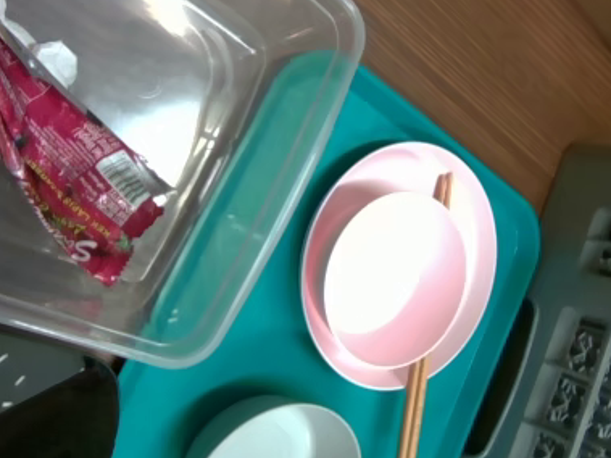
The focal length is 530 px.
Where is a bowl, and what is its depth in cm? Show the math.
Pixel: (276, 450)
Edge pixels: (191, 449), (358, 449)
Size in the image = 358 − 191 = 167 px
Real size ≈ 11.0 cm
Depth = focal length × real size / size in the image = 530 × 11.0 / 167 = 34.9 cm
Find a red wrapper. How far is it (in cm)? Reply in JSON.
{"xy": [86, 179], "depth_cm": 26.4}
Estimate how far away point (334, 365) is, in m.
0.36
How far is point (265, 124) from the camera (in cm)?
31.5
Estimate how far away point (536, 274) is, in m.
0.49
